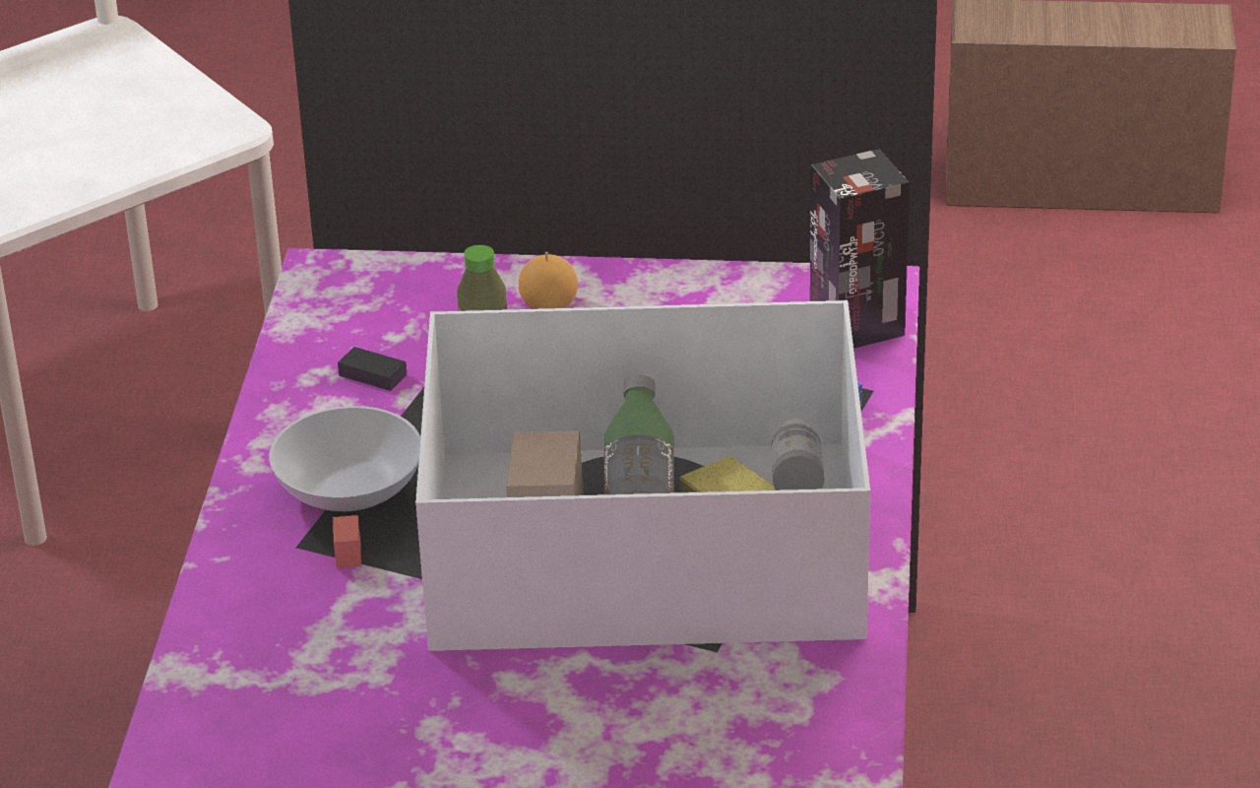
Seen from the camera, the block at column 346, row 542 lies at a depth of two hundred ninety-three centimetres.
From the viewpoint of this photo, the box at column 861, row 242 is three hundred fifteen centimetres away.
The estimated distance from the bottle at column 796, row 457 to the block at column 346, row 542 is forty-three centimetres.
Measured point to point, the box at column 861, row 242 and the spot at column 9, row 151 are one hundred twenty-six centimetres apart.
In the real scene, the spot at column 451, row 518 and the spot at column 567, row 438 are separated by twenty-one centimetres, point to point.
Between the spot at column 602, row 253 and the spot at column 452, row 530, the distance is eighty-six centimetres.
With the spot at column 452, row 530 set to zero depth, the spot at column 232, row 386 sits at one hundred fifty centimetres.
